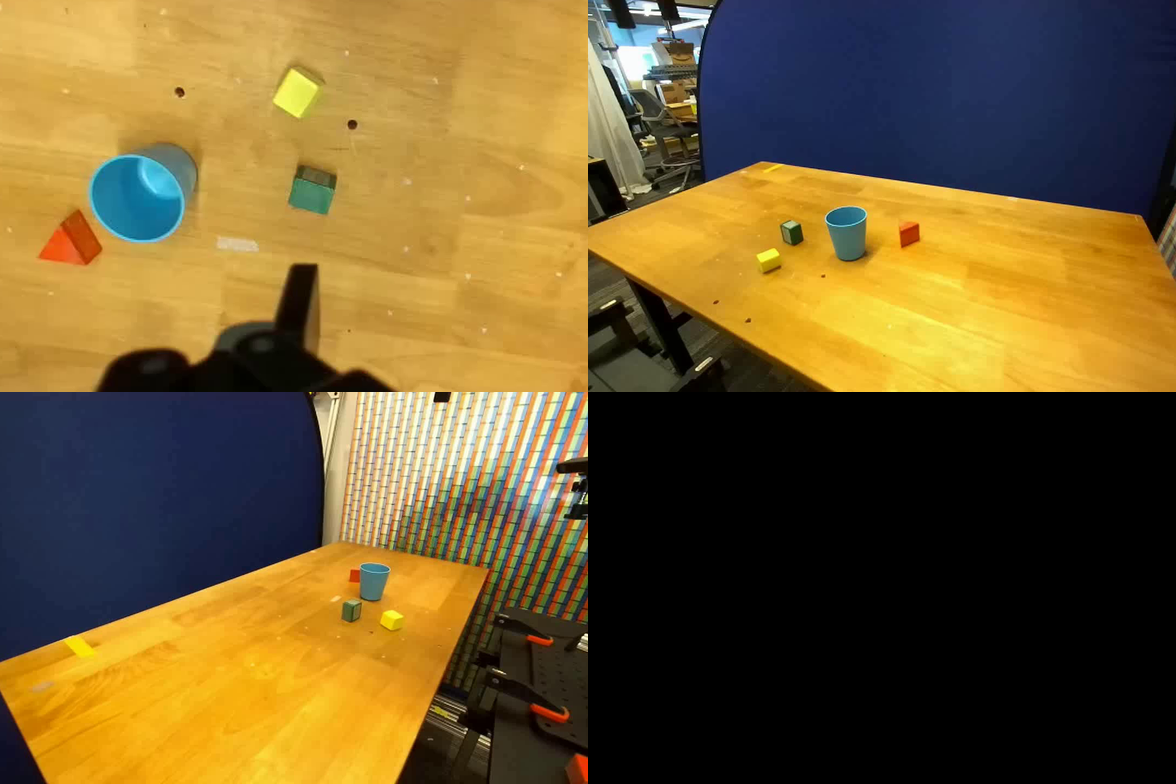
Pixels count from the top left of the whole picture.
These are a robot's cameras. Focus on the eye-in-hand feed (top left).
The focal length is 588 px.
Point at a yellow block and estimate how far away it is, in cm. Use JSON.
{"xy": [297, 94], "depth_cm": 50.5}
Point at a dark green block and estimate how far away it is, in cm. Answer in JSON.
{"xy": [311, 190], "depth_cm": 52.2}
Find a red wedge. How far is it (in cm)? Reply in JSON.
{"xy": [71, 241], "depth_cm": 55.5}
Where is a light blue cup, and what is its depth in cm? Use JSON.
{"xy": [138, 195], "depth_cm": 53.2}
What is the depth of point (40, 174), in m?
0.568
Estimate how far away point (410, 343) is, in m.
0.631
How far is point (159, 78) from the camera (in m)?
0.530
